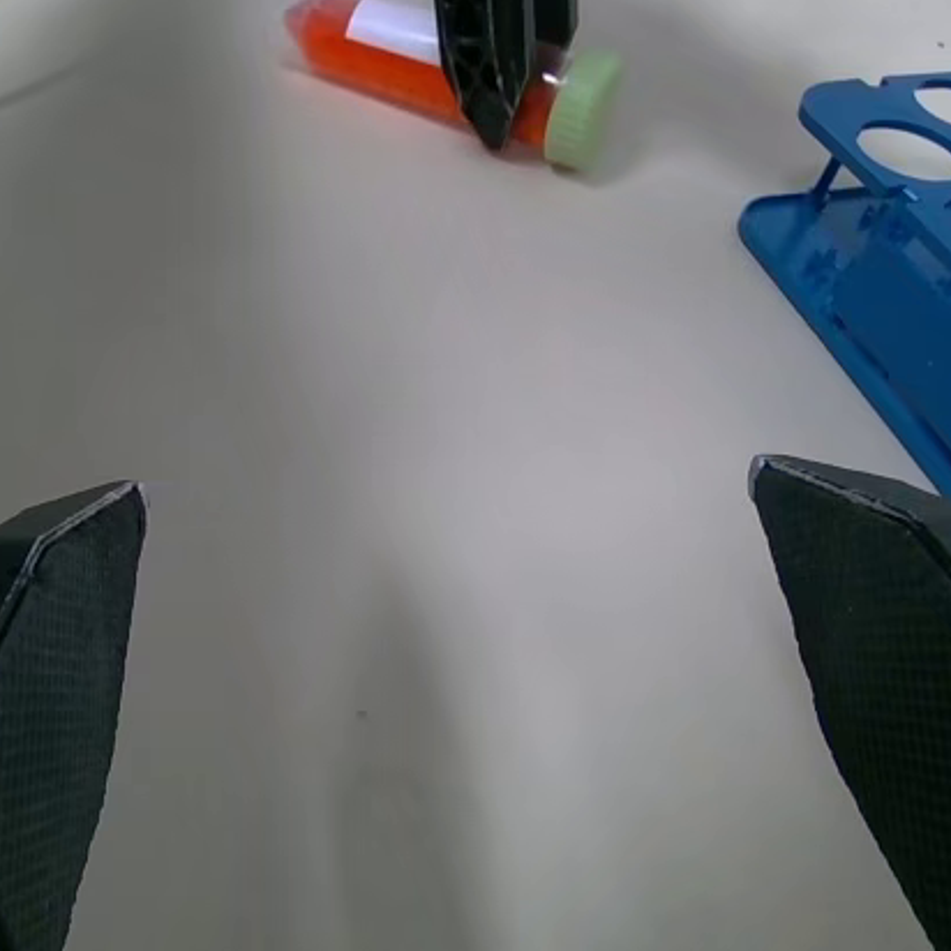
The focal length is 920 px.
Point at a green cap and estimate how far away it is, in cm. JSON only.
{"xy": [585, 100], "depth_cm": 26.2}
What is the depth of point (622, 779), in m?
0.156
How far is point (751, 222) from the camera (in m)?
0.266
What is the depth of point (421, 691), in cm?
16.4
